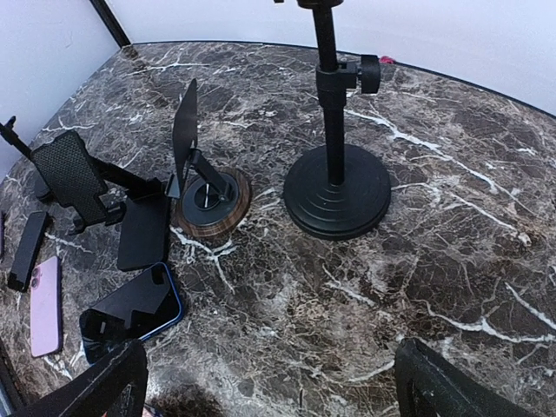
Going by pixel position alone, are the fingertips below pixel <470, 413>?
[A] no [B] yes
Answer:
A
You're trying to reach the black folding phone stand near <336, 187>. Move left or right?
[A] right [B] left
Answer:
A
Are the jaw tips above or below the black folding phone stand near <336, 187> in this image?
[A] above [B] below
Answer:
B
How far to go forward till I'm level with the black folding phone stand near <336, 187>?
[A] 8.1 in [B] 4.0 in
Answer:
A
